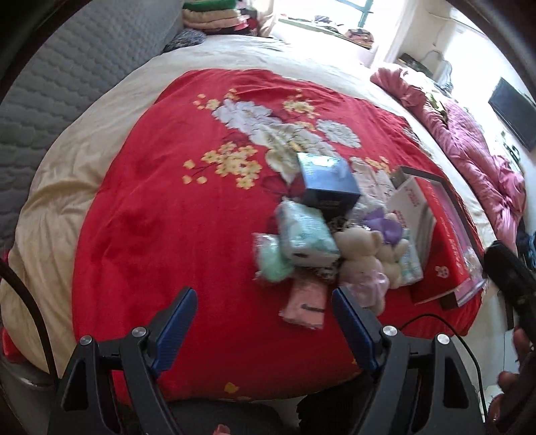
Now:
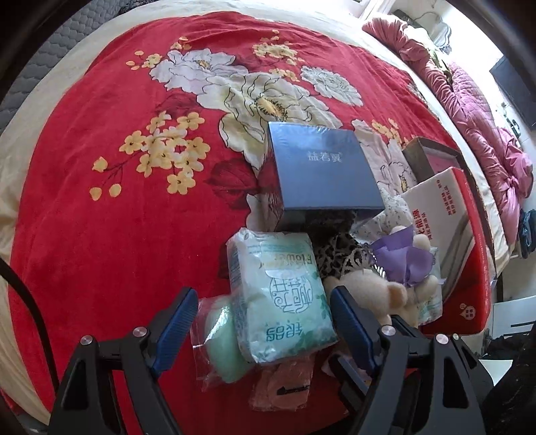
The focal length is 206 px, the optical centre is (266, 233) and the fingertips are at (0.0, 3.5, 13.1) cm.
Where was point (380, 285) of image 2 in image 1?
[366, 232]
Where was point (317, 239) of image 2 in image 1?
[325, 216]
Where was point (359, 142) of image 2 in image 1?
[355, 170]
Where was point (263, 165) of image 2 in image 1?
[293, 180]
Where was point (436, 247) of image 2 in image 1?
[409, 228]
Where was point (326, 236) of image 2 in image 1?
[331, 215]
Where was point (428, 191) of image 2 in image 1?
[400, 195]
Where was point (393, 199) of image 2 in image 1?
[374, 199]
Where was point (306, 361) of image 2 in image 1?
[322, 288]
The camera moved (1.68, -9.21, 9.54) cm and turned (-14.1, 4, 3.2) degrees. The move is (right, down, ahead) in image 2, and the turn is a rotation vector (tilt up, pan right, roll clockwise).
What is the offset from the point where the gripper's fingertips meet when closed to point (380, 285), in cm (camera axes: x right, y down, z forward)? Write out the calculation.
Match in image 1: (366, 232)
Lens distortion: too large to triangulate
Estimated depth ≈ 11.2 cm
Right of the camera ≈ 7.2 cm
Down from the camera ≈ 3.2 cm
Offset = (right, down, depth) - fingertips = (7.2, 3.2, 11.2) - (0.0, 3.5, 13.1) = (7.2, -0.3, -1.9) cm
Between the fingers? no
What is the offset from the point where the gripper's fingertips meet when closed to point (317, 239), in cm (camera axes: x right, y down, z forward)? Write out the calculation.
Match in image 1: (325, 216)
Lens distortion: small
With the camera's turn undone = (325, 216) rotated by (14.1, -4, -3.2) degrees = (310, 161)
Parallax in y = 161 - 239 = -78 px
Pixels from centre = 161 - 233 = -72 px
Depth = (focal length × move down - pixels from centre × move ahead) / parallax = (206 × (-9.21) - (-72) × 9.54) / (-78) = (-1897.26 - (-686.88)) / (-78) = -1210.38 / (-78) = 15.5 cm
Right of the camera = (x - centre x) × depth / focal length = (317 - 266) × 15.5 / 206 = 3.8 cm
Down from the camera = (y - centre y) × depth / focal length = (239 - 233) × 15.5 / 206 = 0.5 cm
Offset = (right, down, depth) - fingertips = (3.8, 0.5, 15.5) - (0.0, 3.5, 13.1) = (3.8, -3.0, 2.4) cm
Between the fingers? no
